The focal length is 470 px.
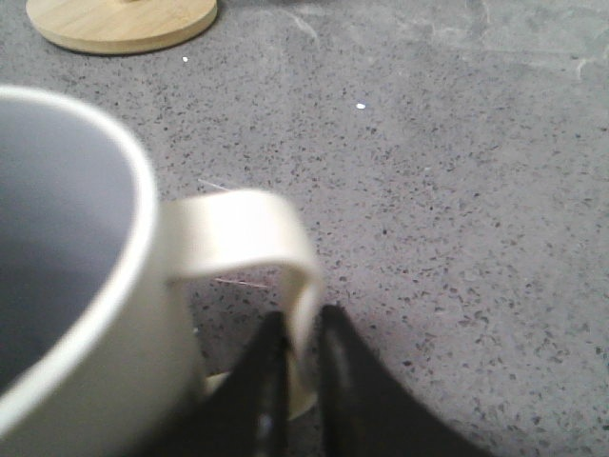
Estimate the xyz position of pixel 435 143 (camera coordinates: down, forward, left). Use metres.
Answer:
(-0.038, 0.239, -0.068)

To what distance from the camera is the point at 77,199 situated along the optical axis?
0.112 metres

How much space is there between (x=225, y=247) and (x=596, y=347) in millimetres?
141

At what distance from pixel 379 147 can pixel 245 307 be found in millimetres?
113

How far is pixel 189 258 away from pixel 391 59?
257 millimetres

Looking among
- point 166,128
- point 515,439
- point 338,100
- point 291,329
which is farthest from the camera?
point 338,100

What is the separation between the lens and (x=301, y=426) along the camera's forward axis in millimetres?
139

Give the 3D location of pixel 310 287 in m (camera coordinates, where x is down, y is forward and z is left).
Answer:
(0.014, 0.092, -0.002)

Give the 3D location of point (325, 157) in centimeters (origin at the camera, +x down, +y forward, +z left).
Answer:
(-2.9, 23.0, -1.2)

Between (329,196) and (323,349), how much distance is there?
0.123 meters

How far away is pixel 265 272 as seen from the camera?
0.180 m

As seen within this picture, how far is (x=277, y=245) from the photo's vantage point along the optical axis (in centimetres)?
8.4

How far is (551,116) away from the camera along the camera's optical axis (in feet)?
0.843

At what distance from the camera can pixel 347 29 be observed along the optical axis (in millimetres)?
331

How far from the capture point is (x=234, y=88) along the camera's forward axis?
0.274 metres

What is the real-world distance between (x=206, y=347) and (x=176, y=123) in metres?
0.135

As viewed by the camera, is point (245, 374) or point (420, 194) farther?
point (420, 194)

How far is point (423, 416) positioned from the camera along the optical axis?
0.069m

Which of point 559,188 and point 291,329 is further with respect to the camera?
point 559,188

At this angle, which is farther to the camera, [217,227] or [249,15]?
[249,15]

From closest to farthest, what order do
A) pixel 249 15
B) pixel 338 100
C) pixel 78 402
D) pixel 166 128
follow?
pixel 78 402
pixel 166 128
pixel 338 100
pixel 249 15

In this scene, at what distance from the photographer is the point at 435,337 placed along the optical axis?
161 millimetres

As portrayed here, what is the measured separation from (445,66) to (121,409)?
280mm
